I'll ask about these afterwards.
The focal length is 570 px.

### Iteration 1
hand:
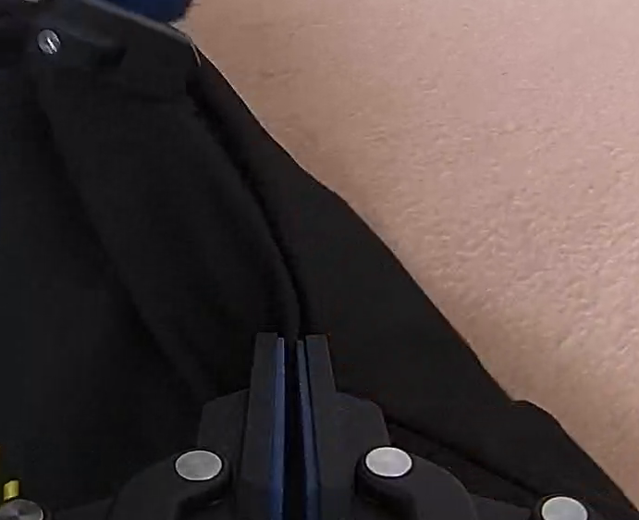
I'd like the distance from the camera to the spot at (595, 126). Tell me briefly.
About 17.6 cm.
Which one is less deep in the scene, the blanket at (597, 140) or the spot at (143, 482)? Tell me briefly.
Closer: the spot at (143, 482)
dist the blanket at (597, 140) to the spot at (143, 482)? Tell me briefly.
That's roughly 17.2 cm.
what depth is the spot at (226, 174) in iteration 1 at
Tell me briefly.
The camera is 14.8 cm from the spot at (226, 174) in iteration 1.
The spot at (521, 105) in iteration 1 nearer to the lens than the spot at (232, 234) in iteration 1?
No.

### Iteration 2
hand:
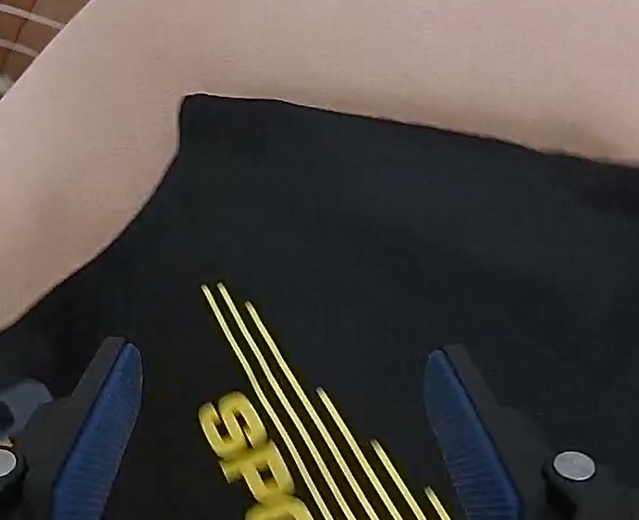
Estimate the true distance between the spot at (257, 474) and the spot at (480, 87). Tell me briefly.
Roughly 20.3 cm.
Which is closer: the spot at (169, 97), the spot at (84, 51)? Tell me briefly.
The spot at (169, 97) is the nearer one.
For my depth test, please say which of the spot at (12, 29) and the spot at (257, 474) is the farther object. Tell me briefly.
the spot at (12, 29)

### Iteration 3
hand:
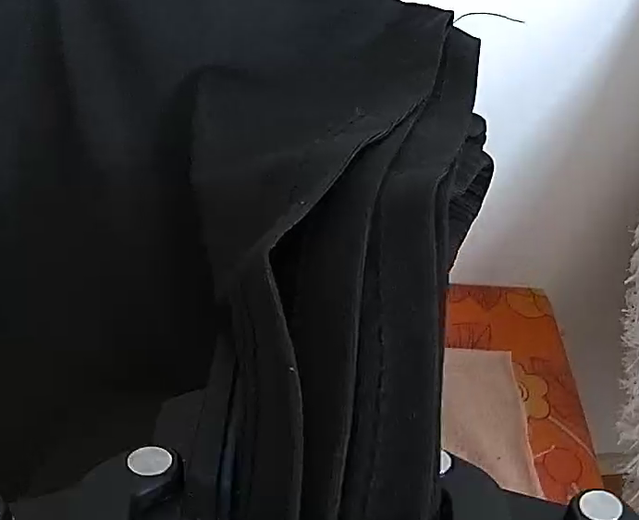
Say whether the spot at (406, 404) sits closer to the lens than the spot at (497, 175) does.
Yes.
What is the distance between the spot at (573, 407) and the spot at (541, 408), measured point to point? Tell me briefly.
My estimate is 3.1 cm.
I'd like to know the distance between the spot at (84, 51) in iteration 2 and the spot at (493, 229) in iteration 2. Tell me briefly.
That's roughly 37.8 cm.
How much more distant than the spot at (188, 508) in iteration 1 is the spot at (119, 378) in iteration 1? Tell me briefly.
5.9 cm farther.
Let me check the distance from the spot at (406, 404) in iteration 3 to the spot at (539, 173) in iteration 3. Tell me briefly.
Around 41.7 cm.
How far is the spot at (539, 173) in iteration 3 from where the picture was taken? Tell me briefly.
Somewhere near 45.4 cm.
